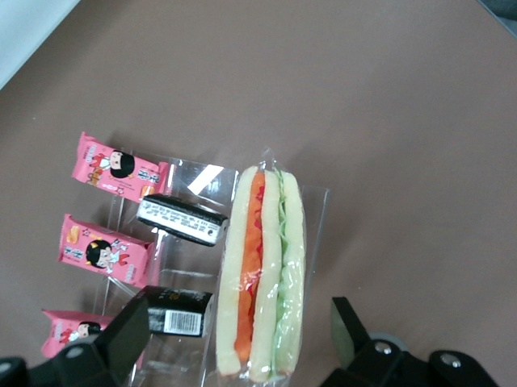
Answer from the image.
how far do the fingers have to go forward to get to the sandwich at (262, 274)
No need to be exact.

About 4 cm, forward only.

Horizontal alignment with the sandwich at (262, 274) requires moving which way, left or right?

right

